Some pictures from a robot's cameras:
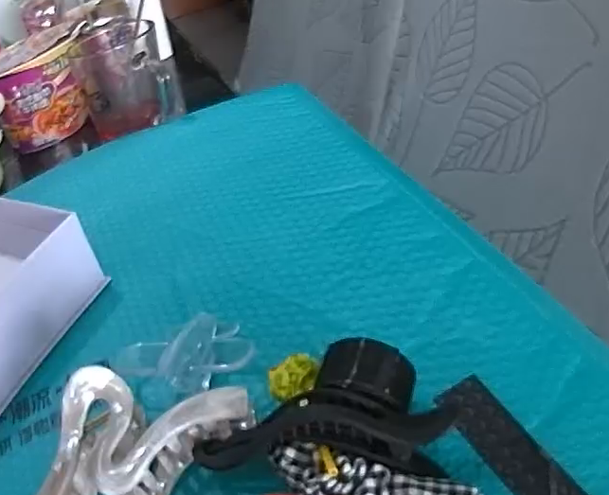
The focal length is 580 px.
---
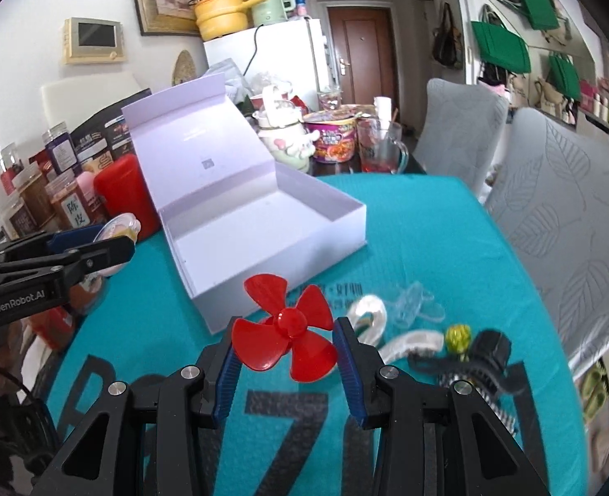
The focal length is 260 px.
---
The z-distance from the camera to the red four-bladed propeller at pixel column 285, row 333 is 98 mm.
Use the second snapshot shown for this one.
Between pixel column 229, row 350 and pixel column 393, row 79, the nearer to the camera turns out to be pixel column 229, row 350.
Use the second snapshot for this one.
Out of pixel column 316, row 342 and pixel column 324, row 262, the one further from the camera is pixel column 324, row 262.
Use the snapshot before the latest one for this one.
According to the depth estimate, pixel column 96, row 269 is 366 mm from the camera.
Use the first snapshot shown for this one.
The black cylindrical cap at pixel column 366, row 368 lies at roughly 234 mm from the camera.
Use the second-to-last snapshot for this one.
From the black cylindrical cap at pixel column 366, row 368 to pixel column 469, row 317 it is 83 mm.
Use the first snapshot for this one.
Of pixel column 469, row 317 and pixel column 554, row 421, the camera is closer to pixel column 554, row 421.
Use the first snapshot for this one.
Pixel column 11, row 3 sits 963 mm from the camera.
